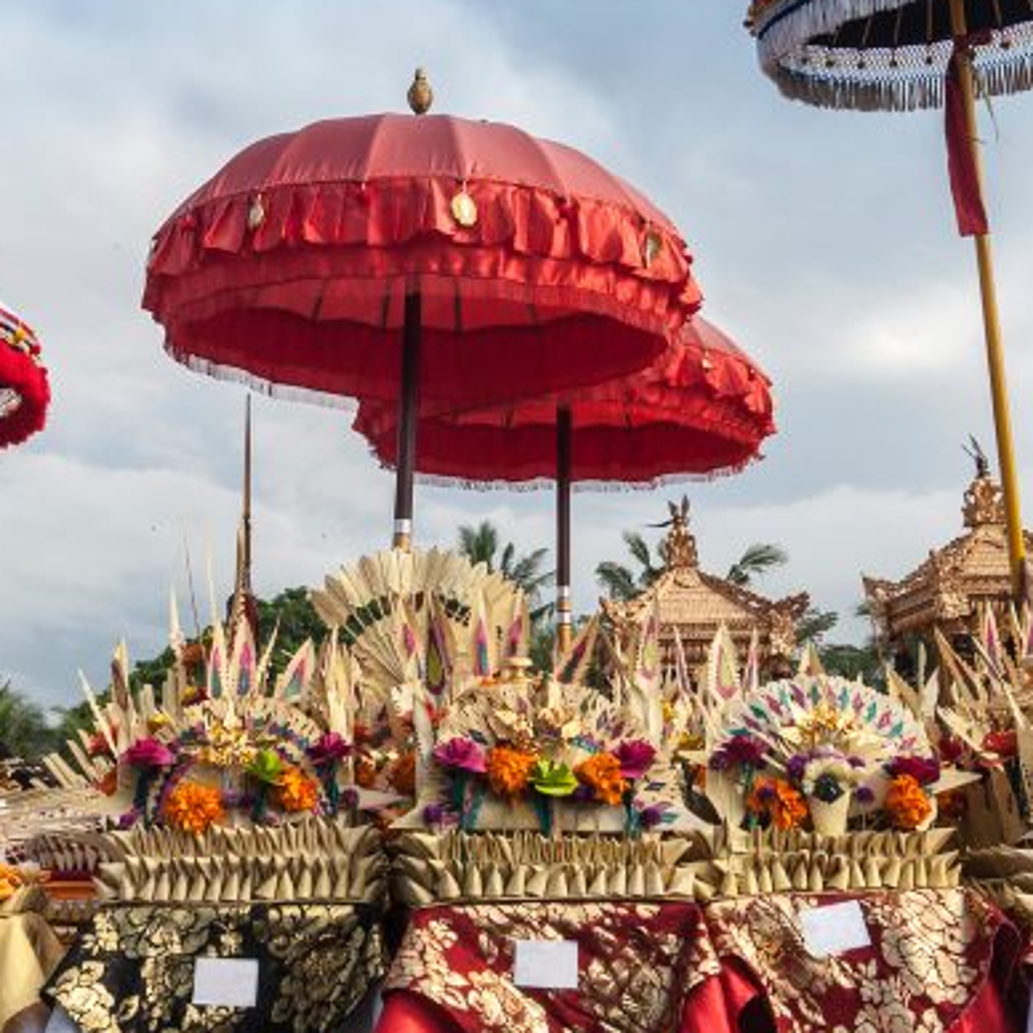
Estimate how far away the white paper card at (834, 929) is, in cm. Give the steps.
Opposite edges: (800, 935), (867, 922)
Actual size: about 12.8 cm
Size in the image = sqrt((867 - 800)^2 + (935 - 922)^2) = 68 px
Focal length: about 1600 px
Depth = focal length * actual size / size in the image = 1600 * 12.8 / 68 = 301.2 cm
